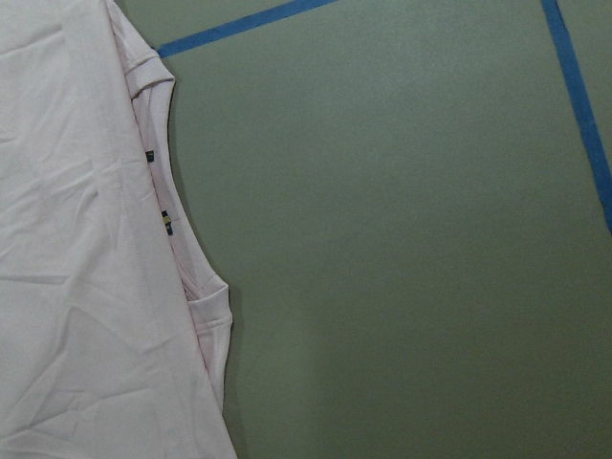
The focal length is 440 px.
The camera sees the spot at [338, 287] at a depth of 28.1 centimeters.
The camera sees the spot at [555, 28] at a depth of 26.9 centimeters.
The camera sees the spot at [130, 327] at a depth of 30.2 centimeters.
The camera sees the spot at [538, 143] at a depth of 26.5 centimeters.
